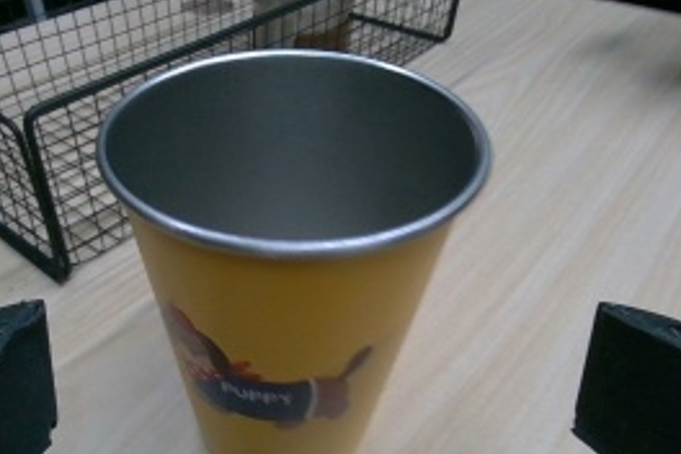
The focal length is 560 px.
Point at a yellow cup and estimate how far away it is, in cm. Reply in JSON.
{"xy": [295, 251], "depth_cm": 9.4}
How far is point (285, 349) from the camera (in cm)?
11.9
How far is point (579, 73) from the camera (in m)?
0.40
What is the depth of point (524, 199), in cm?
29.2
